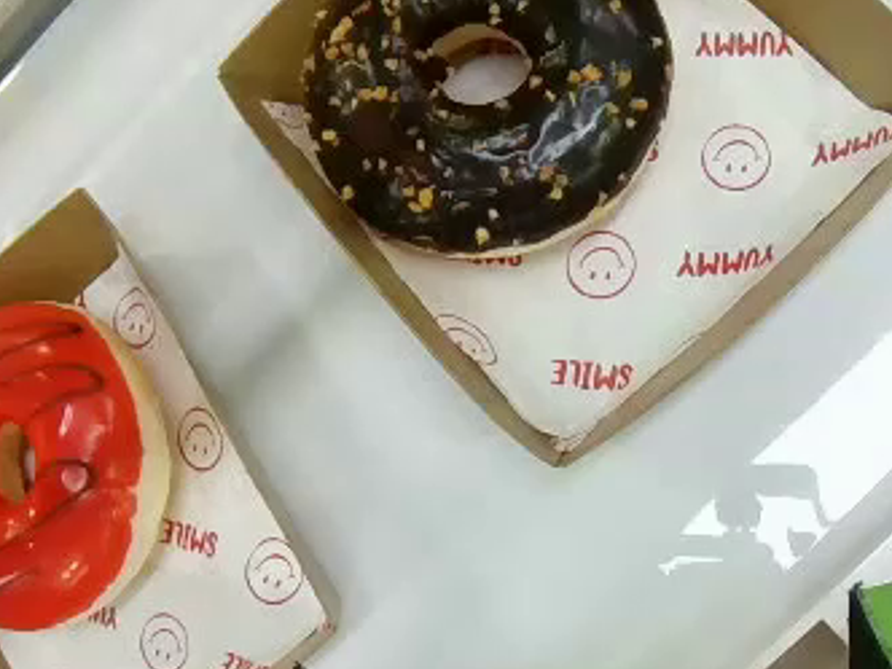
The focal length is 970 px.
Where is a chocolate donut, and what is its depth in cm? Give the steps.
Location: (447, 175)
Opposite edges: (304, 81), (667, 81)
Apparent span = 667 - 304 = 363 px
True span ≈ 9.1 cm
Depth = focal length * true span / apparent span = 970 * 9.1 / 363 = 24.3 cm
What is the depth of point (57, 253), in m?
0.263
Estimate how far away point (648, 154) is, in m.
0.246
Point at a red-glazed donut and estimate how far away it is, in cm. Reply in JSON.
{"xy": [36, 560], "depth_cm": 24.2}
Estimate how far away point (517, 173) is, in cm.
22.4
